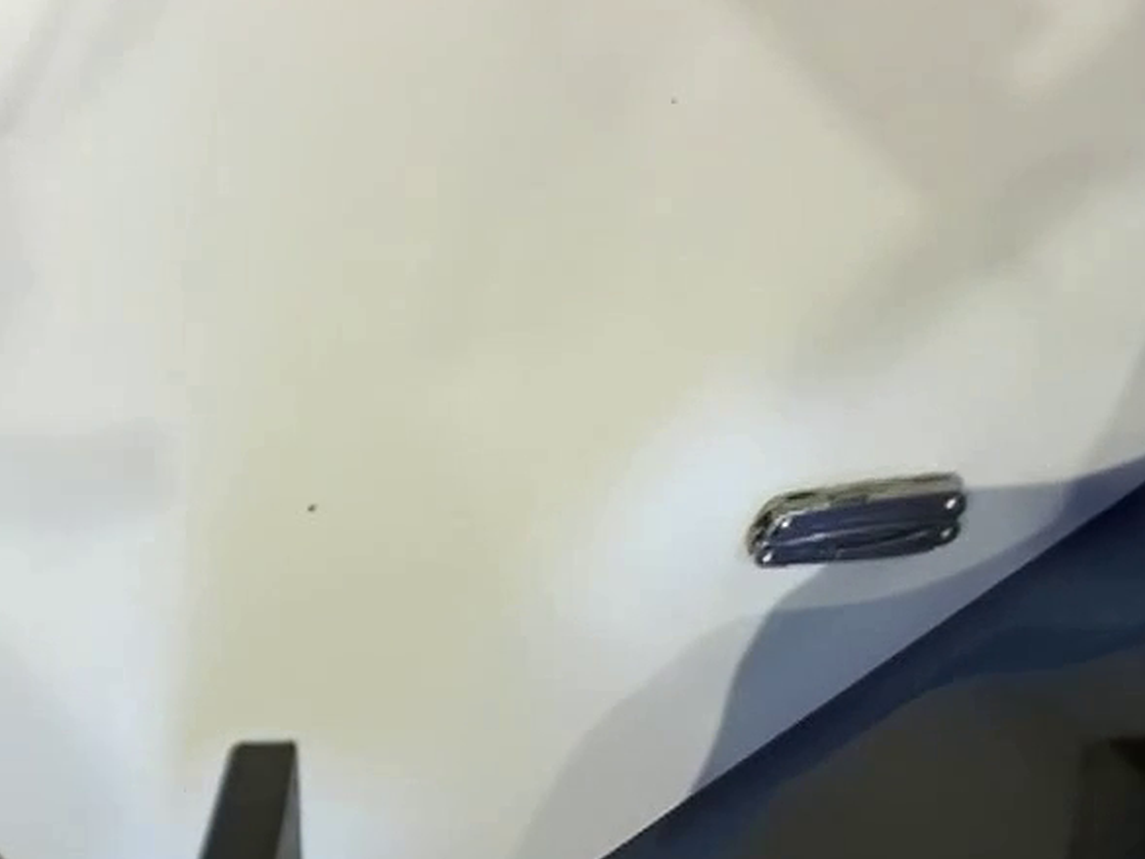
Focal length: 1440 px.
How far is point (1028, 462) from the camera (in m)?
0.66
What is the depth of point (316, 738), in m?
0.70
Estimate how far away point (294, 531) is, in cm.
62.6
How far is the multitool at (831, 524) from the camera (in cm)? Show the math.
True span ≈ 10.0 cm
Edge pixels: (747, 535), (964, 509)
Apparent span = √((964 − 747)² + (535 − 509)²) = 219 px
Distance from the camera = focal length × true span / apparent span = 1440 × 10.0 / 219 = 65.8 cm
